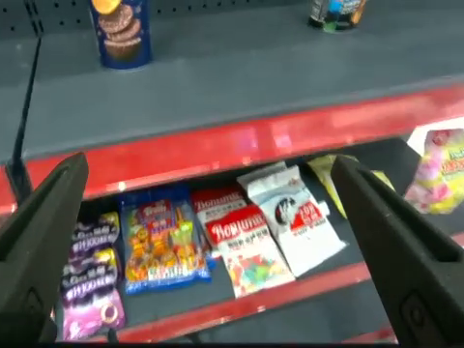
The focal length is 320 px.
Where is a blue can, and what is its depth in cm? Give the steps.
Pixel: (121, 19)
Edge pixels: (96, 35), (148, 31)
Span in pixels = √((148 - 96)² + (35 - 31)²) = 52 px
True span ≈ 5.7 cm
Depth = focal length × true span / span in pixels = 320 × 5.7 / 52 = 35.1 cm
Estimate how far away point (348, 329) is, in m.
0.875
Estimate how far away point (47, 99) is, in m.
0.334
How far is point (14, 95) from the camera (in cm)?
34.3
